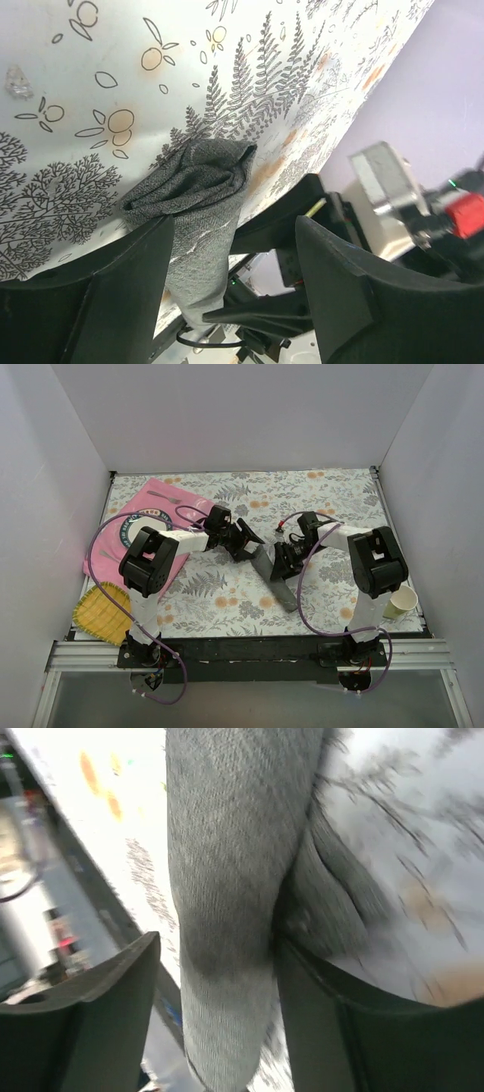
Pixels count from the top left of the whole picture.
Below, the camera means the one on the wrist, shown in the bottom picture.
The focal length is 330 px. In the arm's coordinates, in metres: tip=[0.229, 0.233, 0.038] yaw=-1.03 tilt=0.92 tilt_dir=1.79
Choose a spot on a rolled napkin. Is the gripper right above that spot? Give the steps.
Rolled napkin: at (235, 860)
Going straight down, the gripper lands at: (216, 938)
Gap right in the picture ~ 0.016 m
Gap up in the picture ~ 0.049 m
Picture right, in the arm's axes = (cos(yaw), sin(yaw)) = (cos(-1.03), sin(-1.03)) = (0.515, -0.857)
Picture up, in the arm's axes = (-sin(yaw), cos(yaw)) = (0.857, 0.515)
Move = gap right * picture right + gap up * picture up = 0.016 * (0.515, -0.857) + 0.049 * (0.857, 0.515) = (0.050, 0.012) m
Goal = tip + move = (0.229, 0.233) + (0.050, 0.012) = (0.279, 0.245) m
Distance to move = sqrt(0.050**2 + 0.012**2) = 0.051 m
Lined up (within 0.02 m)? 0.051 >= 0.02, so no
